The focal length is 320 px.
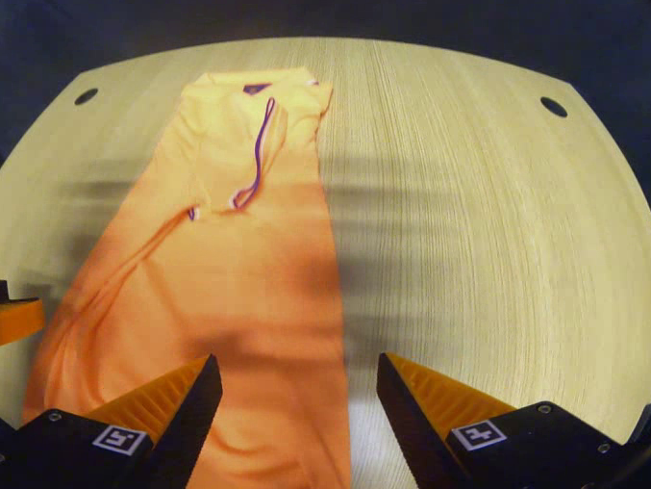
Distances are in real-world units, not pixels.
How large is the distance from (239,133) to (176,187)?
95 mm

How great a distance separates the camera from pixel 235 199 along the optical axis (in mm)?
242

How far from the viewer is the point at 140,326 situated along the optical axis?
0.198 m

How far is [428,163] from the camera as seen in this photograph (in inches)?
11.25

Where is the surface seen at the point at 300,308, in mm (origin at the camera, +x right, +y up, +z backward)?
(-17, -52, -215)

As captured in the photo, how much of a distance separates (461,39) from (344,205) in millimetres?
449

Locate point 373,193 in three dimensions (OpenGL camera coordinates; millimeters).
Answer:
(43, 50, -268)

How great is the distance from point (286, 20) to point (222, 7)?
0.114m

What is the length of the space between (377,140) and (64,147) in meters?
0.447

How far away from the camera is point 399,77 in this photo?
14.44 inches

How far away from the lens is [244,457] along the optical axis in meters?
0.161

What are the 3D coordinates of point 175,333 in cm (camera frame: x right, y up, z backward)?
(-10.9, -7.6, -20.0)

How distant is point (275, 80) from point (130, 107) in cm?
22.9

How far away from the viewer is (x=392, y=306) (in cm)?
22.0

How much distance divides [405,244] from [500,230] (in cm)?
9.6

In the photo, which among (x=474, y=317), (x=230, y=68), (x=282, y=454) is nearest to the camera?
(x=282, y=454)

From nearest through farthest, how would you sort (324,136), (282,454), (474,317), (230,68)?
1. (282,454)
2. (474,317)
3. (324,136)
4. (230,68)

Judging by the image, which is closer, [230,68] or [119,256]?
[119,256]

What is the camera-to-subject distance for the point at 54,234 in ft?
0.801

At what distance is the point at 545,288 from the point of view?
8.76 inches

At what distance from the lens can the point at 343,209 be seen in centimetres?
26.0

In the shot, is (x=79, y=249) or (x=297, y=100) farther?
(x=297, y=100)
